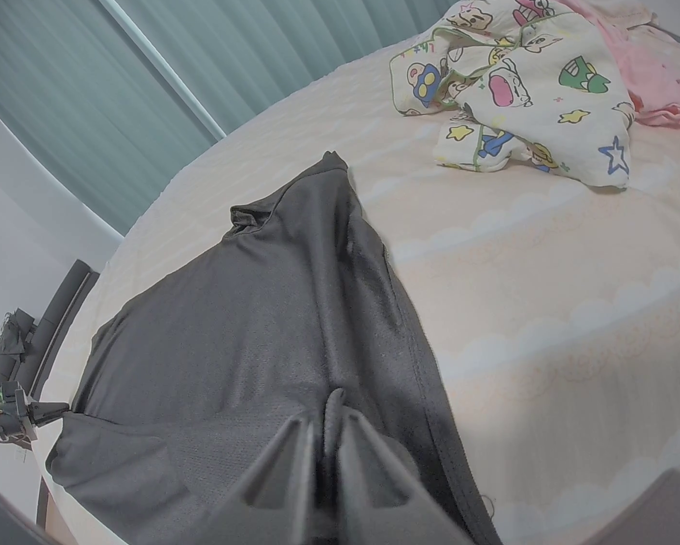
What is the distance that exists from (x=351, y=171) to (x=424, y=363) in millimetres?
210

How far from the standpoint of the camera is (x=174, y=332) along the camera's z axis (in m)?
0.23

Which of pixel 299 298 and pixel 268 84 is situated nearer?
pixel 299 298

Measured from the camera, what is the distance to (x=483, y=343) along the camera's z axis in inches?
4.42

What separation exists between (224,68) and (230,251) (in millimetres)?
1474

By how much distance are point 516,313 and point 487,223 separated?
0.207ft

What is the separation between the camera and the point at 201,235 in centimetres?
36.4

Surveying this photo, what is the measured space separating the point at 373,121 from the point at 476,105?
174 millimetres

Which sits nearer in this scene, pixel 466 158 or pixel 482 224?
pixel 482 224

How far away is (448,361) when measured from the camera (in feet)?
0.38

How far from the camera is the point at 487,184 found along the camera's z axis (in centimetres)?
16.5

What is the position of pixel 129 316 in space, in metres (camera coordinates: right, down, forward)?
(-0.331, 0.068, 0.310)

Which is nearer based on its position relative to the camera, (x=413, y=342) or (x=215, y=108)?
(x=413, y=342)

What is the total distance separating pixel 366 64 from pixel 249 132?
1.503 feet

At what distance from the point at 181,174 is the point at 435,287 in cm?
139.2

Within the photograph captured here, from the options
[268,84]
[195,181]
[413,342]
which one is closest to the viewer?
[413,342]

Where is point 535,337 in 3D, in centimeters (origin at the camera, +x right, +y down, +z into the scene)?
(9.4, 3.0, 10.1)

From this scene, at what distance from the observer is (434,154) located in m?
0.20

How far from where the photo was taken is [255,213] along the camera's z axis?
258 mm

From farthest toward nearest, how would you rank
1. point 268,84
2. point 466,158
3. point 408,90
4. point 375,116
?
point 268,84 > point 375,116 > point 408,90 > point 466,158

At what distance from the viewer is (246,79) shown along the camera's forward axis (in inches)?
45.25

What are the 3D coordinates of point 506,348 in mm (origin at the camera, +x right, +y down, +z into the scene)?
(80, 35, 105)

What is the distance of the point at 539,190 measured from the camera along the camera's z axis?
0.458 feet
